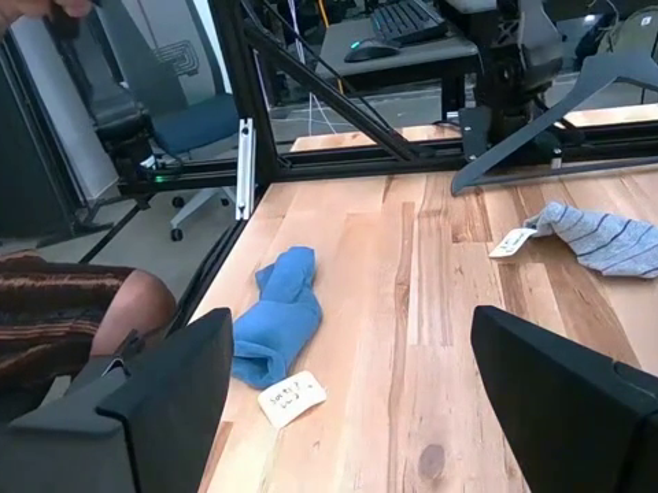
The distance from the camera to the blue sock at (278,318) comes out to 40.3 centimetres.
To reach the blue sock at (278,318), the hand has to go left.
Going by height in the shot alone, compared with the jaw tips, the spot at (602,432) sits lower.
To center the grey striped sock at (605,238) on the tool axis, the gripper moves 26.4 centimetres right and 8.5 centimetres down.
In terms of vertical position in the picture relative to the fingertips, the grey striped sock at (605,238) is further up.
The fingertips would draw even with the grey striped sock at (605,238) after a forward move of 30.2 centimetres.
